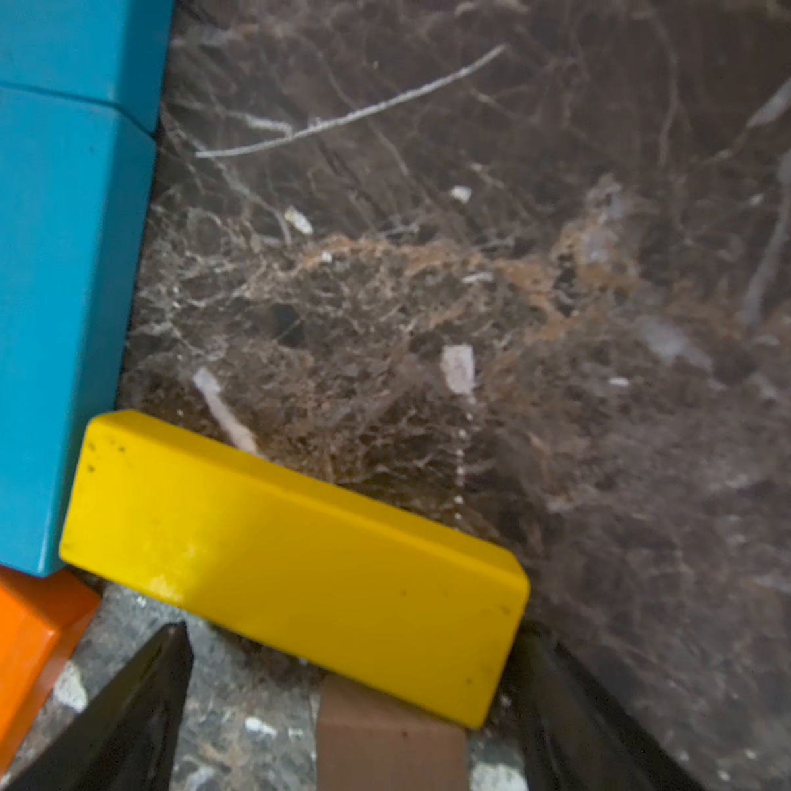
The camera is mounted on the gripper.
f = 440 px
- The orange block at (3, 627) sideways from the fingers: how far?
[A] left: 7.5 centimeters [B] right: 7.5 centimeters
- A
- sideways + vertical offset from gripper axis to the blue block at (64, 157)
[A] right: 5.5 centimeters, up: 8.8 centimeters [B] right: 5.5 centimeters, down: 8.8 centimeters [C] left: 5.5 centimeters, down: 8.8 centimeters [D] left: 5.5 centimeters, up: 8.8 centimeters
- D
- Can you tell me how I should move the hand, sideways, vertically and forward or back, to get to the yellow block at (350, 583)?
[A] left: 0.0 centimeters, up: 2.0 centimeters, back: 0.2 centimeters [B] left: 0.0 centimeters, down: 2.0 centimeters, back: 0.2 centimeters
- A
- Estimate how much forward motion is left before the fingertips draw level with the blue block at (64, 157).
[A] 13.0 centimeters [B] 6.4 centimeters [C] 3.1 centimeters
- C
